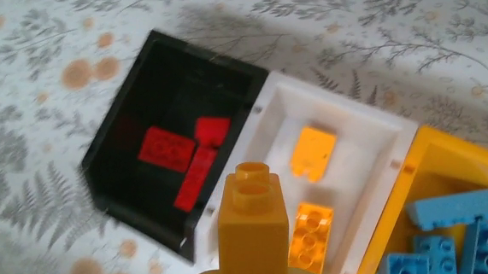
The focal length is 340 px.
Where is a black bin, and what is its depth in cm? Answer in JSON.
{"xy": [164, 95], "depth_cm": 34.9}
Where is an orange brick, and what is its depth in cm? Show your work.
Pixel: (253, 270)
Endpoints: (219, 262), (287, 262)
Span in pixels = 287 − 219 = 68 px
True span ≈ 1.5 cm
Depth = focal length × true span ÷ span in pixels = 340 × 1.5 ÷ 68 = 7.5 cm
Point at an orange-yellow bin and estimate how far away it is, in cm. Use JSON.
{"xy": [446, 176], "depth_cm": 29.0}
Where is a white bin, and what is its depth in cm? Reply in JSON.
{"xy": [352, 180], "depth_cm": 31.6}
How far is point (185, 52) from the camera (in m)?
0.294
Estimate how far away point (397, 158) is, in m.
0.241
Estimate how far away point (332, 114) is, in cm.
27.9
